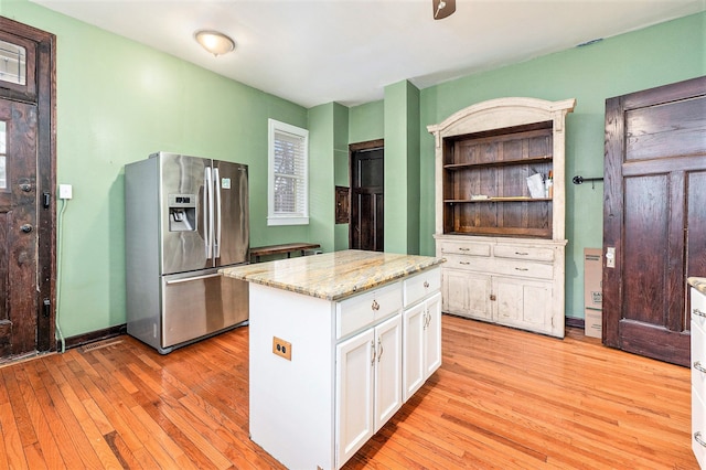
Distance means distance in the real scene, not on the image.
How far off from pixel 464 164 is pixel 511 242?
1.03 m

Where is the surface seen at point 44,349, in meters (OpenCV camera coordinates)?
(-2.60, 0.96, 2.73)

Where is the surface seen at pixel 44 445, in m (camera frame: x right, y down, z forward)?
(-1.60, 1.09, 1.68)

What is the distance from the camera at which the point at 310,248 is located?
4777 mm

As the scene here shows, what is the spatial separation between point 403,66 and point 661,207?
2.82 meters

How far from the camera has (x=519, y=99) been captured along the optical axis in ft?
10.9

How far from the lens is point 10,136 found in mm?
2547

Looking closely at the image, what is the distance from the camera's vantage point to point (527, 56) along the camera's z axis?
356 cm

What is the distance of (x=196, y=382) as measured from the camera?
2.34 m

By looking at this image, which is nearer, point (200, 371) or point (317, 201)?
point (200, 371)

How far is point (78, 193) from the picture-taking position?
2.88 metres

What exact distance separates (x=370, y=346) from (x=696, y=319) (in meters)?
1.54

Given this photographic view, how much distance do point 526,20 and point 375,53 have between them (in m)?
1.43

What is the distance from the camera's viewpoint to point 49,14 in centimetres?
269

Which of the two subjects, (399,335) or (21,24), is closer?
(399,335)

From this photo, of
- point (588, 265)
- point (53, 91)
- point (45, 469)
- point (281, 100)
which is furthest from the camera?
point (281, 100)

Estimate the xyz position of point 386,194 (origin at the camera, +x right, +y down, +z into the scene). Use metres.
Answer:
(0.45, -0.54, 4.34)

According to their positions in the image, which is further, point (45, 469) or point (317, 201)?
point (317, 201)

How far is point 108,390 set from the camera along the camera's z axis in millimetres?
2205

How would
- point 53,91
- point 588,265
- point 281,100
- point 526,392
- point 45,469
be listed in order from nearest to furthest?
1. point 45,469
2. point 526,392
3. point 53,91
4. point 588,265
5. point 281,100

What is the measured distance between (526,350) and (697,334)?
1.50 m

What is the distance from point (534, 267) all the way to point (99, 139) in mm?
4346

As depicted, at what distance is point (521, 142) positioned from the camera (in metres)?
3.71
